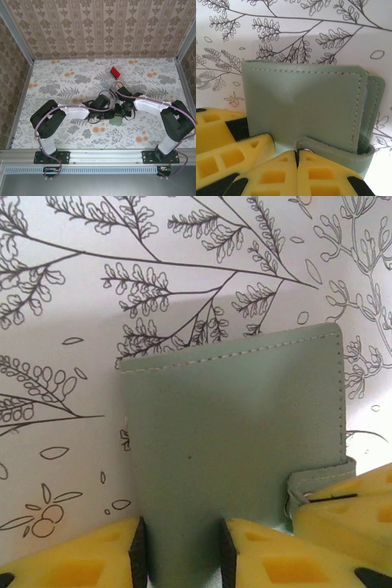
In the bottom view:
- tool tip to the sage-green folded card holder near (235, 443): 0.03 metres.
